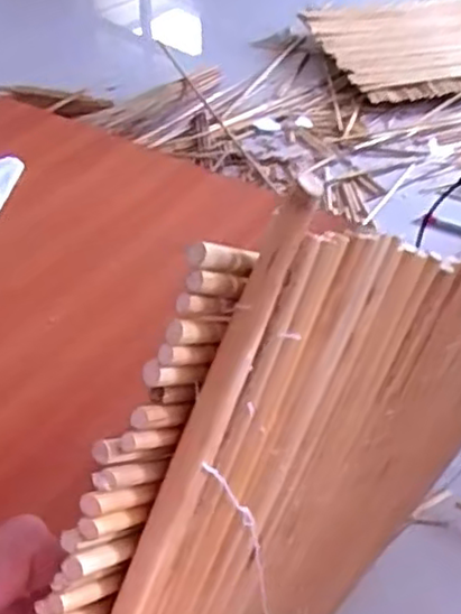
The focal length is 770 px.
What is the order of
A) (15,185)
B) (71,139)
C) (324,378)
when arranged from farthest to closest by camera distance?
1. (71,139)
2. (15,185)
3. (324,378)

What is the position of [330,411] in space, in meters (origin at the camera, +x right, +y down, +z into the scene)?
(0.042, 0.044, 0.330)

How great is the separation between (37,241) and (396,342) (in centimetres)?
74.6

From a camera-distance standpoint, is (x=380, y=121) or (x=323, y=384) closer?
(x=323, y=384)

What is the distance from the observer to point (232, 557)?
315 millimetres

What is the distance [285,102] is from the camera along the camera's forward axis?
189.4 cm

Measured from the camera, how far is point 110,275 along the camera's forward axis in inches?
35.77

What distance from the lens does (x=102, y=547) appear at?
24.4 cm

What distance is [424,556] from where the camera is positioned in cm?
93.5

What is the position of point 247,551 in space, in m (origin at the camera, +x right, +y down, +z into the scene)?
(0.007, 0.103, 0.324)

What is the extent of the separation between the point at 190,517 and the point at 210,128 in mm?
1607

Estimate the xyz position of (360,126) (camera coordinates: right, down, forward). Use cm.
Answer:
(28.8, -40.4, 174.9)

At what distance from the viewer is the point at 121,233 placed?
1015 millimetres

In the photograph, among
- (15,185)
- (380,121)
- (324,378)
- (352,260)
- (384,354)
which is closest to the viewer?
(352,260)

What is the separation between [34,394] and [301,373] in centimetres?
56.2

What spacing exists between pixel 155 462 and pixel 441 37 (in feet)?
6.580

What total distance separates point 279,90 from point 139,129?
395 mm

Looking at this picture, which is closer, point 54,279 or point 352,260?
point 352,260

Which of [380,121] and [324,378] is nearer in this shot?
[324,378]

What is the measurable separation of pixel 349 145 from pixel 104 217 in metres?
0.795

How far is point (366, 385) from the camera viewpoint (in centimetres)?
35.1

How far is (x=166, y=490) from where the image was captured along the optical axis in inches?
9.76

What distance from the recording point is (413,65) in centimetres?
197.8
